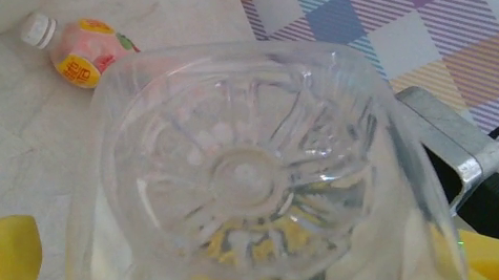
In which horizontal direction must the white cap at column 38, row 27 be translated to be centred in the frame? Right.
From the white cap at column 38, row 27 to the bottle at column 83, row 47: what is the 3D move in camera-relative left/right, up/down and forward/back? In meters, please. Right: 0.038 m, then down: 0.017 m, then forward: 0.008 m.
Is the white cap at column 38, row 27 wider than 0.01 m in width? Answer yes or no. Yes.
